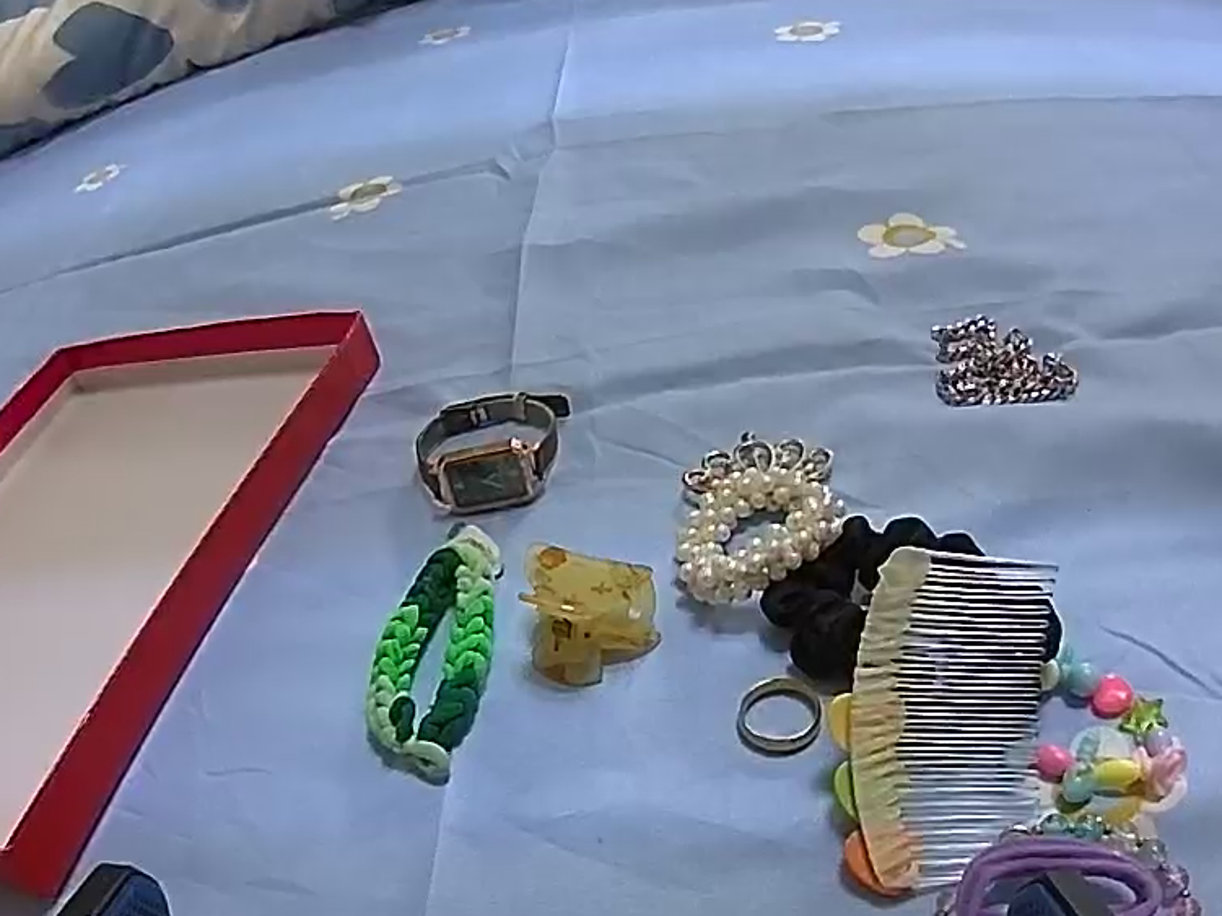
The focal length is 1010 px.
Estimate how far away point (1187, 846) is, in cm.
21.0
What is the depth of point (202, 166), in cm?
69.2
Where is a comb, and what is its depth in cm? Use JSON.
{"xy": [942, 728], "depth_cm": 24.2}
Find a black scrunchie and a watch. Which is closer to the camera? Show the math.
Black scrunchie: at (816, 602), depth ≈ 28.3 cm
Watch: at (480, 456), depth ≈ 36.0 cm
Comparison: 28.3 < 36.0
Closer: black scrunchie
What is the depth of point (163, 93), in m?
0.886
